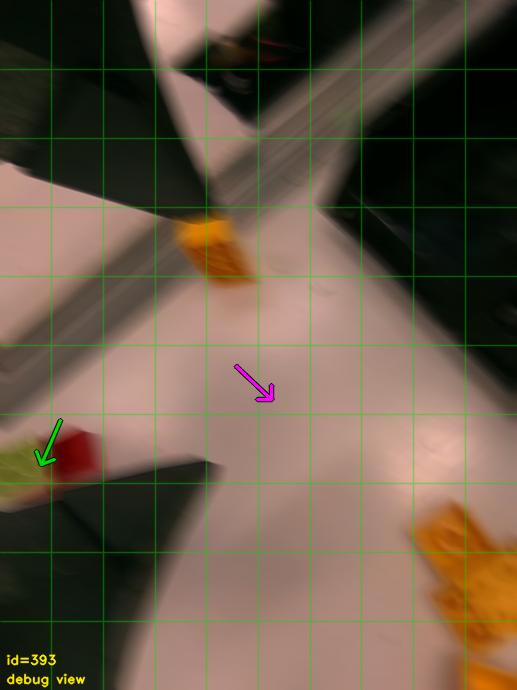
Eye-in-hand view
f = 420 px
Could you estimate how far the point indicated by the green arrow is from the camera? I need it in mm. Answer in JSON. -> {"estimate_mm": 283}
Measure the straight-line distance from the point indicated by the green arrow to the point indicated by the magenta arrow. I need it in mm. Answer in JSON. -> {"estimate_mm": 162}
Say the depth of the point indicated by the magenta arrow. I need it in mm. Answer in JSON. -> {"estimate_mm": 298}
